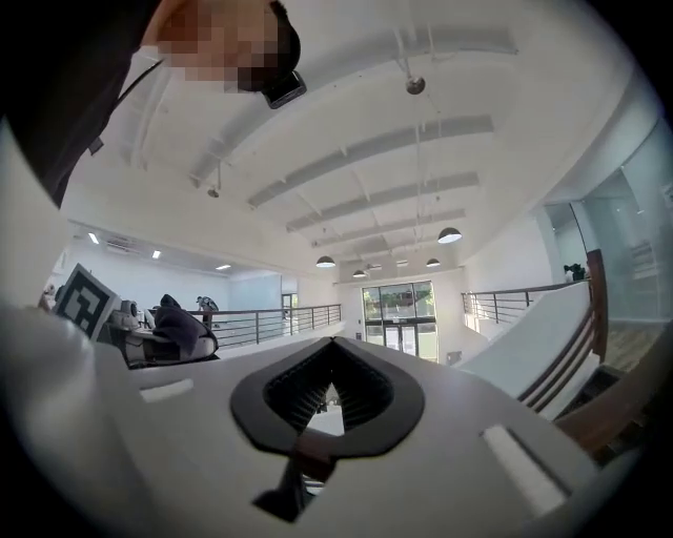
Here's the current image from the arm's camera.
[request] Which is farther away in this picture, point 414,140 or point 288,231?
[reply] Point 288,231
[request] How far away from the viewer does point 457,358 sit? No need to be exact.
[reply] 4.2 meters
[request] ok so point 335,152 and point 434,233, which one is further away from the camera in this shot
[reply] Point 434,233
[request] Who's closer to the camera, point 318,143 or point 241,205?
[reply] Point 318,143
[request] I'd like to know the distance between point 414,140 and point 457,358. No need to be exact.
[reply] 6.3 meters
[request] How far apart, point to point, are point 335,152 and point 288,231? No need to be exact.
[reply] 2.4 meters
